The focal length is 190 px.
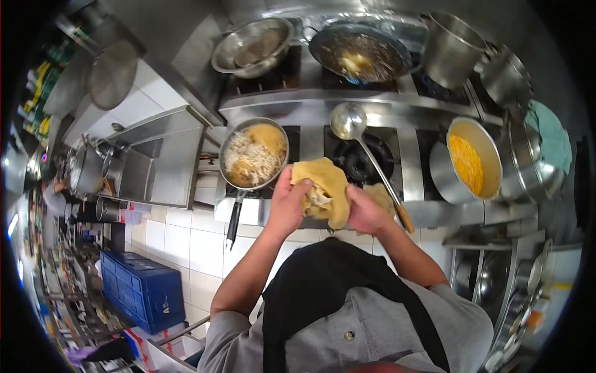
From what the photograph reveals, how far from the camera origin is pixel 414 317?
0.158m

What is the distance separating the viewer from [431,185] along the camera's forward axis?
602 mm

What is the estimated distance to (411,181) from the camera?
64.2cm

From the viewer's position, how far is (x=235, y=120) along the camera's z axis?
83.0 centimetres

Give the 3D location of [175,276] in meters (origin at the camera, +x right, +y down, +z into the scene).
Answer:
(-1.179, 0.891, 1.388)

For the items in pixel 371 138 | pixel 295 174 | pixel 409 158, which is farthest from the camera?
pixel 371 138

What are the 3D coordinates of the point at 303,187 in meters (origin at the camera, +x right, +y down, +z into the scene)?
(0.008, 0.006, 0.330)

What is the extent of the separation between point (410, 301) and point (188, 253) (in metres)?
1.931

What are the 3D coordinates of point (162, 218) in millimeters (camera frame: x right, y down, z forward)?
(-1512, 385, 1710)

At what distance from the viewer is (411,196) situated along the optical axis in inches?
24.76

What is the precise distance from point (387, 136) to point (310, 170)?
1.705 feet

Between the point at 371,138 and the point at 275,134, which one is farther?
the point at 371,138

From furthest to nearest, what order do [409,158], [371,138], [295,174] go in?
[371,138] > [409,158] > [295,174]

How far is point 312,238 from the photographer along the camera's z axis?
1.391 metres

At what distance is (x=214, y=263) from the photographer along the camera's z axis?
4.876 ft

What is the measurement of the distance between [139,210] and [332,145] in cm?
242.3

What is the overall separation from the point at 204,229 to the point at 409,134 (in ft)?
5.576

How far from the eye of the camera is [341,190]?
1.143 ft

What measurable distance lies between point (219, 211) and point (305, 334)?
0.680m

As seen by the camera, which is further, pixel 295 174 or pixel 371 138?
pixel 371 138

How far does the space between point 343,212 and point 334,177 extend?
0.080 m

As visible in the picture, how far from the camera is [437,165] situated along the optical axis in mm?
567
